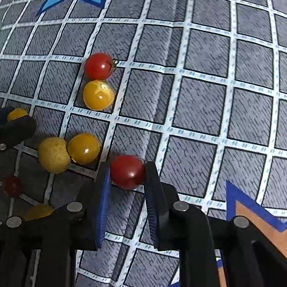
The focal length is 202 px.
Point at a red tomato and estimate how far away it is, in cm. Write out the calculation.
Position in the image: (127, 171)
Opposite edges: (127, 154), (127, 189)
Size in the image = 189 − 154 = 35 px
True size ≈ 2.1 cm
Distance = focal length × true size / size in the image = 202 × 2.1 / 35 = 12.1 cm
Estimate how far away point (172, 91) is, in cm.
14.0
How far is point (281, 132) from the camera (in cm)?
11.5
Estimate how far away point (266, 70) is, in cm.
12.6
